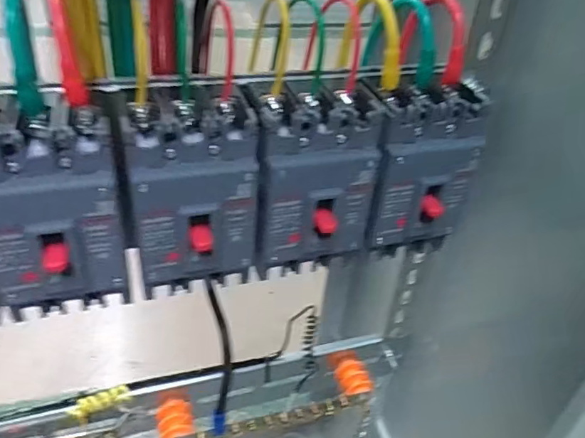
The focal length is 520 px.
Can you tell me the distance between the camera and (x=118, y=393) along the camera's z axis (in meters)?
0.445

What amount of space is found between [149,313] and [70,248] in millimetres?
845

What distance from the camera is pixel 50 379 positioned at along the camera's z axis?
3.451 feet

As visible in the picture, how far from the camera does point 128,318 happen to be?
1.098 meters

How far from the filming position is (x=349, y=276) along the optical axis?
76.5 centimetres

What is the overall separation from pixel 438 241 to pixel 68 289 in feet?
0.918

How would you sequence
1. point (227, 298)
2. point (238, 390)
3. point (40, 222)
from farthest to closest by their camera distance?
point (227, 298) > point (238, 390) > point (40, 222)

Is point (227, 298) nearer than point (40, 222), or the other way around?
point (40, 222)

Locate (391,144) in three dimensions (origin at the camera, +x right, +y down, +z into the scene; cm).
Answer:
(6.5, -4.9, 34.1)

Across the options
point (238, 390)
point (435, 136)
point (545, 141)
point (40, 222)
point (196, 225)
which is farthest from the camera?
point (238, 390)

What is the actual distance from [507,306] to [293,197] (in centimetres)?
35.8

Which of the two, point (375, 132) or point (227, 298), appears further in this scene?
point (227, 298)

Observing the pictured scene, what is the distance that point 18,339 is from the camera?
104.3 cm

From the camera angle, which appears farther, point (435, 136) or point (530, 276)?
point (530, 276)

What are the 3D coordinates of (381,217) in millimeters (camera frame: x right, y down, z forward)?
(63, -1, 368)

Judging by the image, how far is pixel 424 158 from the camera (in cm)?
34.8

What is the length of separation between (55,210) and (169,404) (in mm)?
317

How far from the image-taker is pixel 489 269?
0.578 m

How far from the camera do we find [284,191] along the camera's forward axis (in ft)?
1.074

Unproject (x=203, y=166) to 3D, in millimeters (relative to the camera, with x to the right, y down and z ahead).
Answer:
(-52, -31, 305)

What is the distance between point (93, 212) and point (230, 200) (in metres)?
0.078

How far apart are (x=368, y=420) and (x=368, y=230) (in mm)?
433

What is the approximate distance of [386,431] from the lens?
27.12 inches
